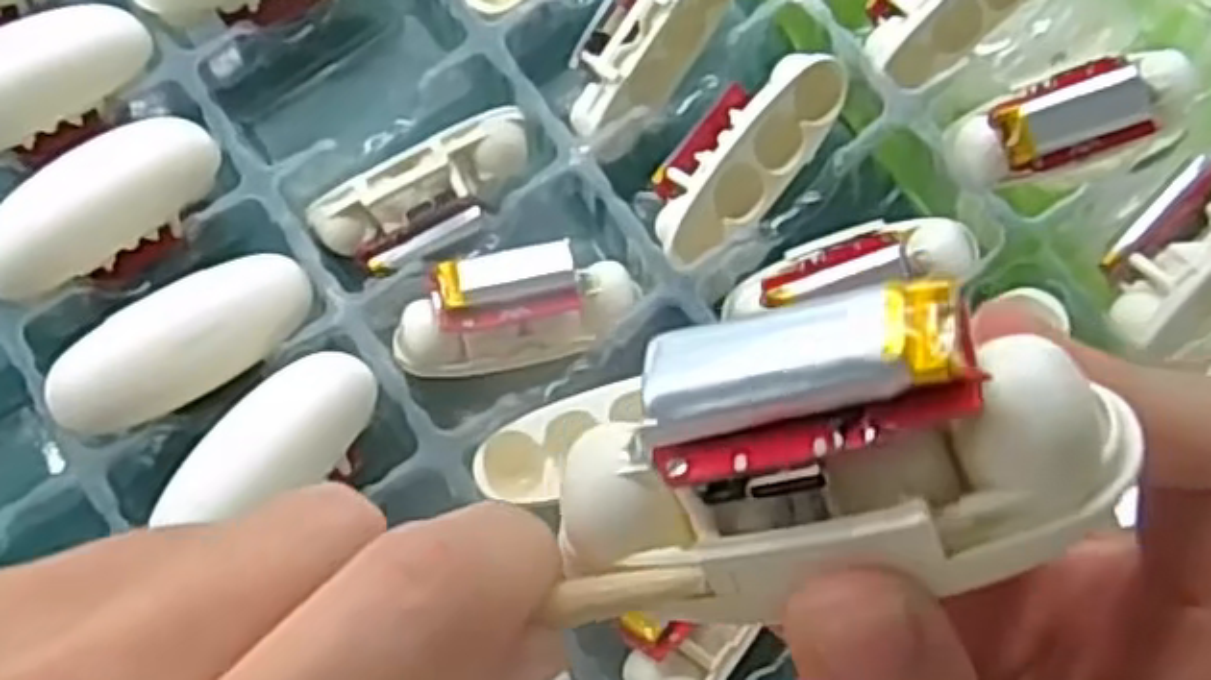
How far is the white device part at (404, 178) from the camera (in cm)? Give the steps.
Edge pixels: (322, 246), (529, 138)
True size ~ 6.1 cm
Apparent size = sqrt((529 - 322)**2 + (246 - 138)**2) = 233 px
Focal length ~ 1210 px
Distance from the camera = focal length * true size / apparent size = 1210 * 6.1 / 233 = 31.7 cm
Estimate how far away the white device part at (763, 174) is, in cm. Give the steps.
Edge pixels: (661, 245), (846, 69)
True size ~ 6.6 cm
Apparent size = sqrt((846 - 661)**2 + (245 - 69)**2) = 255 px
Distance from the camera = focal length * true size / apparent size = 1210 * 6.6 / 255 = 31.3 cm
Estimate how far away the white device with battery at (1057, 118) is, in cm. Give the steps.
Edge pixels: (945, 154), (1200, 86)
True size ~ 6.4 cm
Apparent size = sqrt((1200 - 945)**2 + (154 - 86)**2) = 264 px
Distance from the camera = focal length * true size / apparent size = 1210 * 6.4 / 264 = 29.3 cm
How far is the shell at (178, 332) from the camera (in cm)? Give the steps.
Edge pixels: (49, 412), (307, 276)
True size ~ 7.1 cm
Apparent size = sqrt((307 - 49)**2 + (412 - 276)**2) = 292 px
Distance from the camera = focal length * true size / apparent size = 1210 * 7.1 / 292 = 29.4 cm
